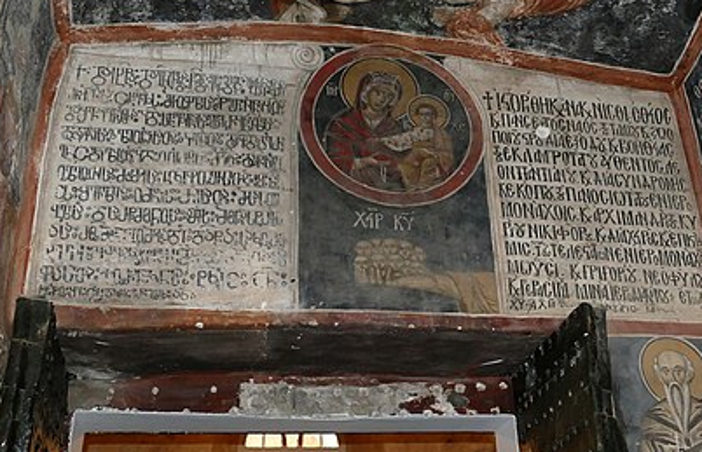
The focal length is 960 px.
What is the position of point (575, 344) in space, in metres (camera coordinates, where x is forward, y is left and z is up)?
(3.29, -0.78, -0.41)

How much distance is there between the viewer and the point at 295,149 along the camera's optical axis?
371cm

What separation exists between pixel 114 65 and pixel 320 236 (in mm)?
1081

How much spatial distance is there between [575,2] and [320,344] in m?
1.70

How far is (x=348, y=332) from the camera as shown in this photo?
3363mm

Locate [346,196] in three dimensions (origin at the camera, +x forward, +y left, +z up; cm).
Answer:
(365, 2, 11)

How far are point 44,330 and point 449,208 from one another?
1532 mm

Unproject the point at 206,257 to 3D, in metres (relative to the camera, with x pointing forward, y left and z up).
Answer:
(3.44, 0.51, -0.11)

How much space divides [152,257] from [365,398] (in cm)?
98

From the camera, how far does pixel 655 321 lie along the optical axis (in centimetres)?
357

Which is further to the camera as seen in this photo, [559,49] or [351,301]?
[559,49]

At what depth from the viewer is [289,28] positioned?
12.9 ft

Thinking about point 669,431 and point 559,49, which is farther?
point 559,49

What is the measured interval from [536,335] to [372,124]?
1070 mm

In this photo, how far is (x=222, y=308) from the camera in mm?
3330

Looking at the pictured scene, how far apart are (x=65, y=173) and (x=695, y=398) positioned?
2.45 m

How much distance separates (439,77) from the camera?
157 inches

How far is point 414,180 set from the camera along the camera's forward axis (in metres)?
3.75

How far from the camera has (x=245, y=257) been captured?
345 cm

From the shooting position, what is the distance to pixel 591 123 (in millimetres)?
3973
